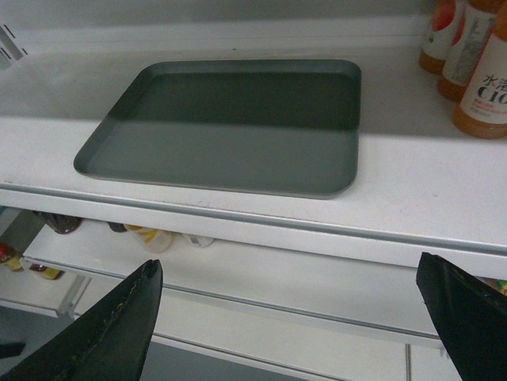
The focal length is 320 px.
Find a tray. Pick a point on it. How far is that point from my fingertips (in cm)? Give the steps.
Where the fingertips would meet: pixel (287, 269), depth ~ 10.1 cm
Tray: pixel (211, 144), depth ~ 39.8 cm
Ahead = object depth - fingertip depth = 39.8 - 10.1 = 29.7 cm
Right of the fingertips ~ -6.8 cm
Down from the fingertips ~ -8.8 cm
Straight-line distance = sqrt(ahead**2 + right**2 + down**2) = sqrt(29.7**2 + (-6.8)**2 + (-8.8)**2) = 31.7 cm
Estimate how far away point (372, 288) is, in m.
0.55
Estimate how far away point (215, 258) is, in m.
0.63
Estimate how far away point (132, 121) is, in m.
0.46
